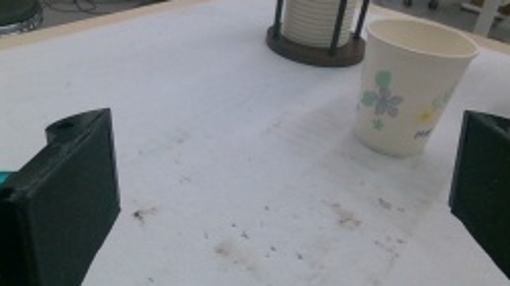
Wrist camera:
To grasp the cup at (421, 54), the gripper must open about 5.6 centimetres.
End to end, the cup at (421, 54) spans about 9.6 centimetres.
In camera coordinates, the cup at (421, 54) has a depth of 26.4 centimetres.
